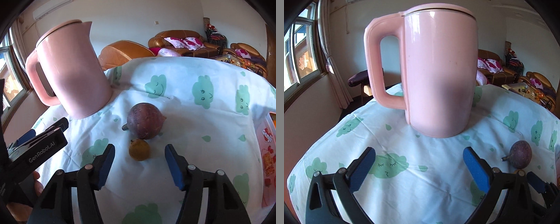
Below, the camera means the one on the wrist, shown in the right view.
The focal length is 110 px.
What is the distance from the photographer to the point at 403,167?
148 mm

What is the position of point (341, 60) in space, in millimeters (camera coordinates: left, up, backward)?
(1371, 1009, -1283)

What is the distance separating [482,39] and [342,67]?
345.9cm

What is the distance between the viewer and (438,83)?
133mm

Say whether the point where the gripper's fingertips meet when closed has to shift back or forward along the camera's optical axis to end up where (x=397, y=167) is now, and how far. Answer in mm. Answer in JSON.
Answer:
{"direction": "forward", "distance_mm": 19}

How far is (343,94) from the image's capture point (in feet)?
4.73

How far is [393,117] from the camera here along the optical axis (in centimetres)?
21.5

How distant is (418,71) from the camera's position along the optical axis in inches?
5.19

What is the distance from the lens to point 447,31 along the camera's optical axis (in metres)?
0.09

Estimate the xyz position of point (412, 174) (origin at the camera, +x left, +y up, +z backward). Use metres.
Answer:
(0.009, -0.083, -0.137)

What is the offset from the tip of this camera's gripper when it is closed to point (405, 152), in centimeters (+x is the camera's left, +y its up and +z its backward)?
(2.2, -2.4, -3.9)

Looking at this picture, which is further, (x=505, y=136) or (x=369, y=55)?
(x=505, y=136)

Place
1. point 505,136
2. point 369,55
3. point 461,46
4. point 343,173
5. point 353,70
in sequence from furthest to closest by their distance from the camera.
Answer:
point 353,70 → point 505,136 → point 369,55 → point 461,46 → point 343,173

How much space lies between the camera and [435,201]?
10.3 centimetres

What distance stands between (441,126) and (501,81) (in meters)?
2.54

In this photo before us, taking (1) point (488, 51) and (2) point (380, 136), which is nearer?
(2) point (380, 136)

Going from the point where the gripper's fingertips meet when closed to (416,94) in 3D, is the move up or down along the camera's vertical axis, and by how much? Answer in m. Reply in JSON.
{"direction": "up", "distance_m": 0.071}

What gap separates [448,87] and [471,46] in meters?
0.07

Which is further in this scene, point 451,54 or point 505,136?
point 505,136

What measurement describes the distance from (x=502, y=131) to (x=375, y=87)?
0.26 metres

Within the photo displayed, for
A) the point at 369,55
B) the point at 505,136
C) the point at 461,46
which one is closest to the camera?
the point at 461,46

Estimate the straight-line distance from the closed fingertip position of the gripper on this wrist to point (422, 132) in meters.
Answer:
0.07

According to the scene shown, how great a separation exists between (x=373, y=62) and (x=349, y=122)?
13.7 centimetres

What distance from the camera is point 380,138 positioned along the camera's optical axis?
0.18 meters

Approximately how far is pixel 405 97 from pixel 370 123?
0.09 m

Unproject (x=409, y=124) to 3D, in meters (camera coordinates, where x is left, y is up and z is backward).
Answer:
(0.019, -0.014, -0.218)

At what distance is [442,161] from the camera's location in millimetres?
150
